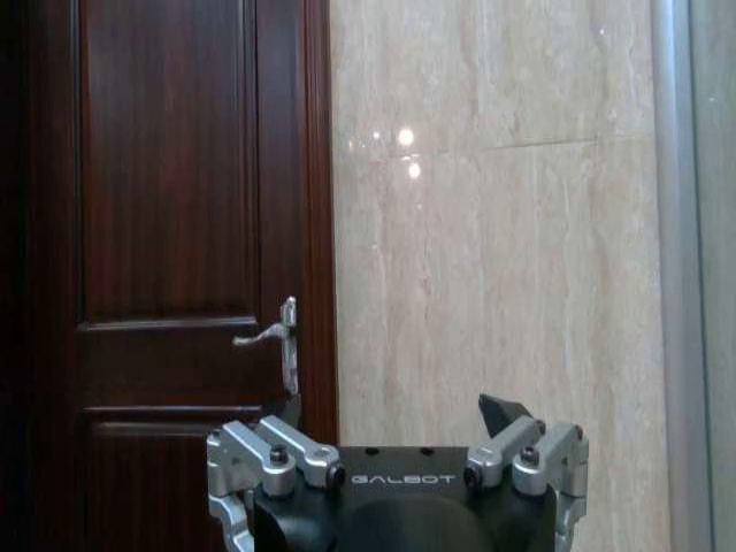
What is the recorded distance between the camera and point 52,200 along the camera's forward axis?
838mm

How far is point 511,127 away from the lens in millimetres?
592

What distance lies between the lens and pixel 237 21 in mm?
776

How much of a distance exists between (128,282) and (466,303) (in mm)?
717

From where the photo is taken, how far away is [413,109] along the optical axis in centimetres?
61.8

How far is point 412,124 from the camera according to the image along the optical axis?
2.026 ft

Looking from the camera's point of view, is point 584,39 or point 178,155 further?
point 178,155

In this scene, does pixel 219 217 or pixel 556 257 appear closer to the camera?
pixel 556 257

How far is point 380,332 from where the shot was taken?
614mm

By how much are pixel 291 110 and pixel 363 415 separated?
0.473 m

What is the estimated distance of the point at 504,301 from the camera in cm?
58.3

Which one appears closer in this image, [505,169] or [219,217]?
[505,169]

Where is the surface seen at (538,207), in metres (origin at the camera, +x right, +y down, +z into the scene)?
(0.263, -0.088, 0.580)

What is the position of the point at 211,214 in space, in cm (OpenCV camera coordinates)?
(-33.6, -10.7, 78.0)

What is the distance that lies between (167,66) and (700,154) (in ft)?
3.183

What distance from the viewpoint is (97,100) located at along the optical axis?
32.65 inches

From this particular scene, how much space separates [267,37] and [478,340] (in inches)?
24.31

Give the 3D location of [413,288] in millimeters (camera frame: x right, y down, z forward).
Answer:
(69, 7, 607)

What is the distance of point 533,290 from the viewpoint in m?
0.577

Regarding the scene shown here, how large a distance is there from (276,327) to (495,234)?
1.334ft

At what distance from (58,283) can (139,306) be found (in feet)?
0.689
